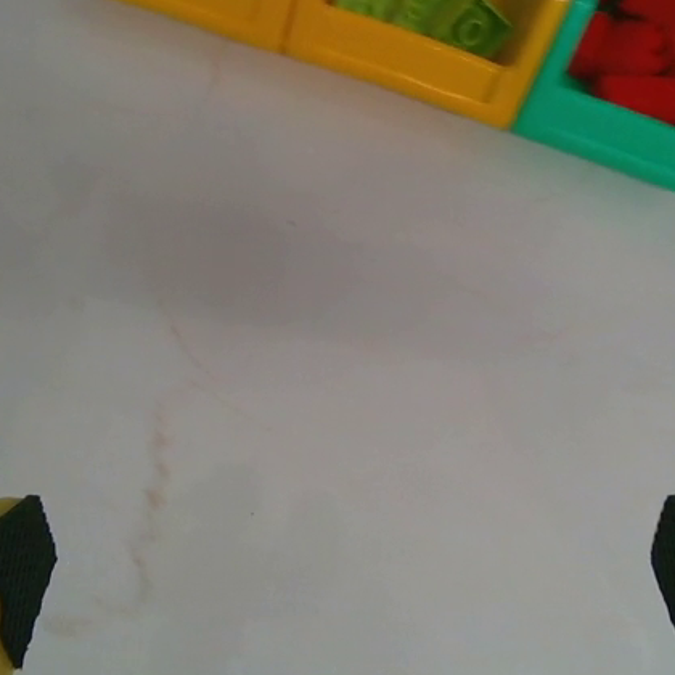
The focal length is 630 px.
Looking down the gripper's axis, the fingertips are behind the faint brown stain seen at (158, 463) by 14 centimeters.
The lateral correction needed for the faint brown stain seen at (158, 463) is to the left.
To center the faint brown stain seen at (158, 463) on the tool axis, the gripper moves 8 centimeters to the left and 11 centimeters down.
